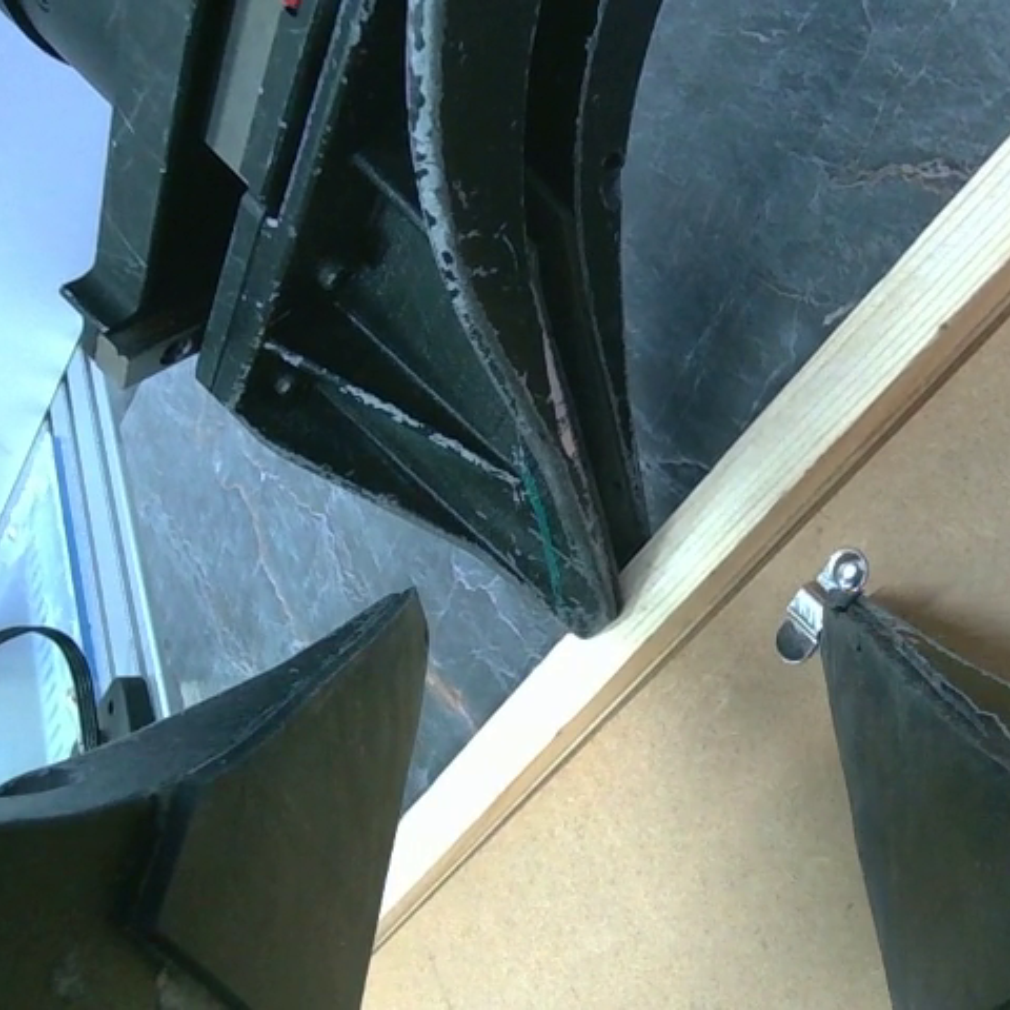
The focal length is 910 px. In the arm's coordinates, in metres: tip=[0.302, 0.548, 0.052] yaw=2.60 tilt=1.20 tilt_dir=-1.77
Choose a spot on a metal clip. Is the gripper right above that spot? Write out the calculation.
Metal clip: pixel (849, 558)
Going straight down, the gripper lands at: (720, 619)
Gap right in the picture ≈ 0.027 m
Gap up in the picture ≈ 0.009 m
Picture right, in the arm's axes = (cos(yaw), sin(yaw)) = (cos(2.60), sin(2.60)) = (-0.857, 0.516)
Picture up, in the arm's axes = (-sin(yaw), cos(yaw)) = (-0.516, -0.857)
Move = gap right * picture right + gap up * picture up = 0.027 * (-0.857, 0.516) + 0.009 * (-0.516, -0.857) = (-0.028, 0.006) m
Target = tip + move = (0.302, 0.548) + (-0.028, 0.006) = (0.274, 0.554) m
Distance to move = sqrt((-0.028)^2 + 0.006^2) = 0.029 m
Lined up (within 0.02 m)? 0.029 >= 0.02, so no
